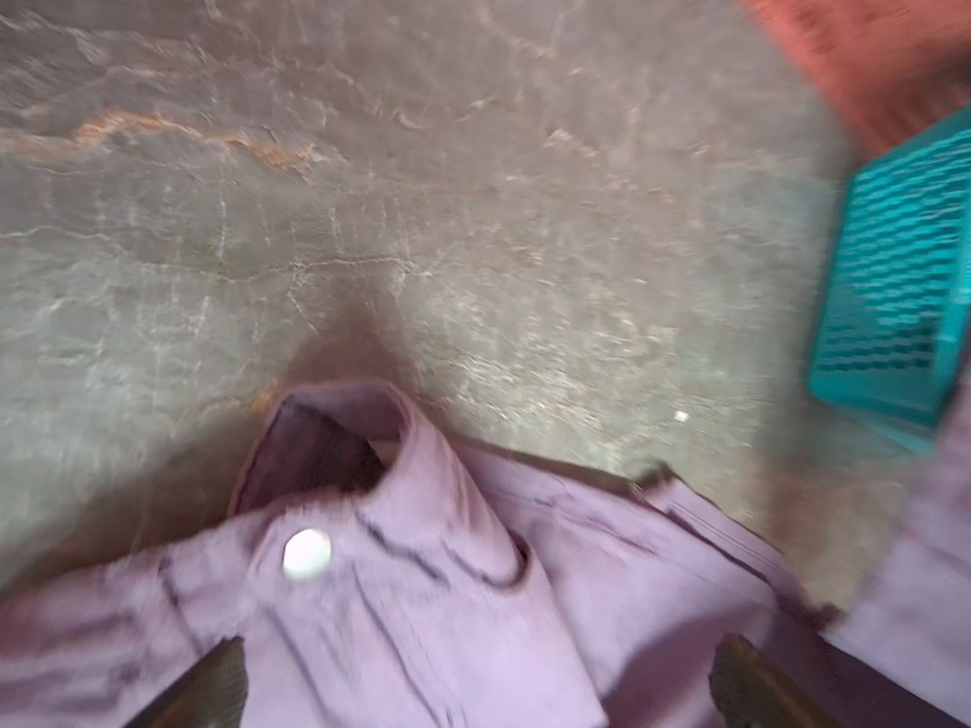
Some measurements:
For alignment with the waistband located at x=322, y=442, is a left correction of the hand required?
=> Yes.
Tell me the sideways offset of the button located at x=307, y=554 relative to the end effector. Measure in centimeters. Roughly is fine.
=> Estimate: 6 cm left.
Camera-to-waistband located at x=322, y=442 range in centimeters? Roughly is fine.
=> Its depth is about 21 cm.
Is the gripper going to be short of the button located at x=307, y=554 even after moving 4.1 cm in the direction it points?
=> Yes.
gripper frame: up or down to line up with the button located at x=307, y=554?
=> Move down.
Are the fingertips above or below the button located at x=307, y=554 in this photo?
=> In the photo, the fingertips are below the button located at x=307, y=554.
